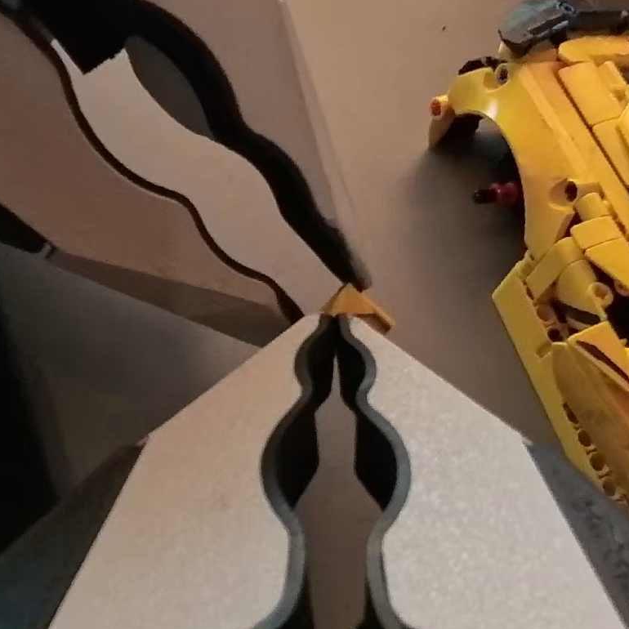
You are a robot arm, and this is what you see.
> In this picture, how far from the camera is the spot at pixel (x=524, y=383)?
~209 mm
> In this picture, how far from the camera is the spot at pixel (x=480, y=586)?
~70 mm
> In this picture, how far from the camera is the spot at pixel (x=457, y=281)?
~226 mm
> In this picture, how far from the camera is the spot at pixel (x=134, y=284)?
~131 mm
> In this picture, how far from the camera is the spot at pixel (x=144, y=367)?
~184 mm
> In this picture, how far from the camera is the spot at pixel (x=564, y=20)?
~224 mm
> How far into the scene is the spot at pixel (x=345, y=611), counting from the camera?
~159 mm
